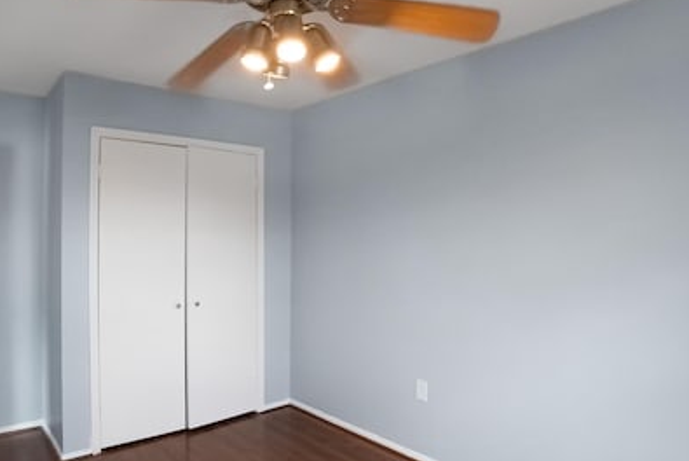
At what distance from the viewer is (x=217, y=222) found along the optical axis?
3516 millimetres

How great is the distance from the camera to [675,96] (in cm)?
221

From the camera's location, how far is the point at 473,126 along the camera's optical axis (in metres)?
2.84

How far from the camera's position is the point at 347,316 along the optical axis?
138 inches

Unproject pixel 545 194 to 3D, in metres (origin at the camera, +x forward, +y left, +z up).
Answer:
(2.56, -0.94, 0.17)

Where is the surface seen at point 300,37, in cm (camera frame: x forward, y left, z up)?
(153, 14, 59)

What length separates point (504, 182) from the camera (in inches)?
106

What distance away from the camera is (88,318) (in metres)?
2.85

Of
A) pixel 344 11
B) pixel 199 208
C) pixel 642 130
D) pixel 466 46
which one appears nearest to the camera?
pixel 344 11

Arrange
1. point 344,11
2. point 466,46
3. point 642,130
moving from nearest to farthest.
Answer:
point 344,11, point 642,130, point 466,46

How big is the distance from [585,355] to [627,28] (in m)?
1.43

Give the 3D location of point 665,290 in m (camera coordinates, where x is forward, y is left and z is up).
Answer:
(2.21, -1.28, -0.25)

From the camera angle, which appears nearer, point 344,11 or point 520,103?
point 344,11

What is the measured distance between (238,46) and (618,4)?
5.57ft

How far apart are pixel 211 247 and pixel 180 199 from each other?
41 centimetres

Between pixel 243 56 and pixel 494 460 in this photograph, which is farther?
pixel 494 460

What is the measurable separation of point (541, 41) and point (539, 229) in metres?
0.91

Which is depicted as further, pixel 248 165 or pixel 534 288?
pixel 248 165

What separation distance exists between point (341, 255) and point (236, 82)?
138 cm

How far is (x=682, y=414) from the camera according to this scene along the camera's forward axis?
2.15 m

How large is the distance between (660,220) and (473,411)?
1.30 metres

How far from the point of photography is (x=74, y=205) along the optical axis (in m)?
2.82

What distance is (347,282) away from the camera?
350cm
